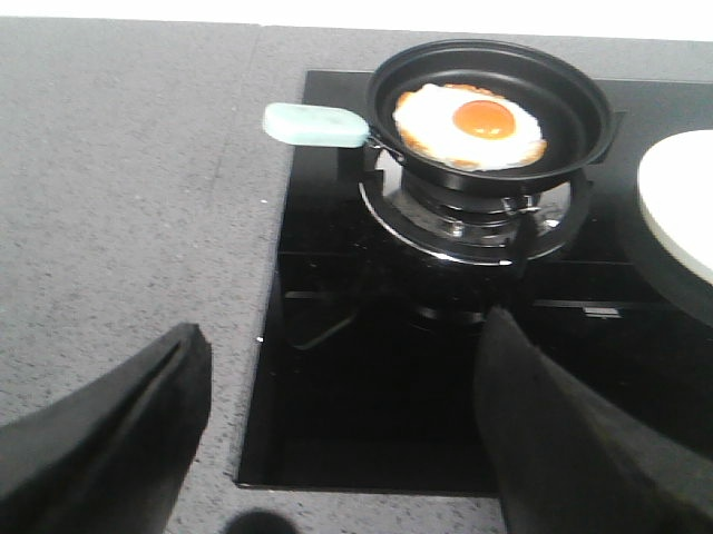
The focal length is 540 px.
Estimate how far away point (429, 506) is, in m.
0.278
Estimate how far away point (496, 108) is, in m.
0.380
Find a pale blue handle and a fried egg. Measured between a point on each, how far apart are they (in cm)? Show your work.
Pale blue handle: at (291, 122), depth: about 29.8 cm
Fried egg: at (464, 127), depth: about 37.2 cm
Gap in the image plane: about 10.9 cm
Depth gap = 37.2 - 29.8 = 7.4 cm
Total distance = sqrt(gap in the image plane^2 + depth gap^2) = sqrt(10.9^2 + 7.4^2) = 13.2 cm
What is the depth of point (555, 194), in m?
0.423
